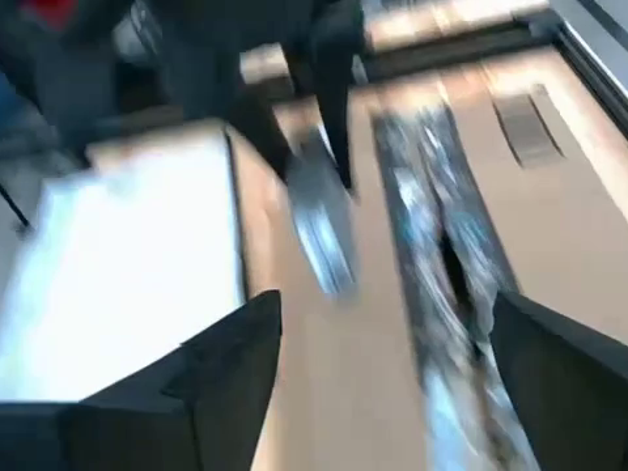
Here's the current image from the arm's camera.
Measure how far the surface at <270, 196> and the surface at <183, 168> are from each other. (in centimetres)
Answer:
~14.7 cm.
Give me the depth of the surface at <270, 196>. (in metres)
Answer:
~0.549 m.
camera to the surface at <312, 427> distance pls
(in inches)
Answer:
~10.8 in.
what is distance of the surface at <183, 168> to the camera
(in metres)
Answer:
~0.611 m.
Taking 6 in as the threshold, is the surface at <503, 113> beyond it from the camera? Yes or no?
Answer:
Yes.
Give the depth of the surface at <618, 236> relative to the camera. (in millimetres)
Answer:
~300 mm.
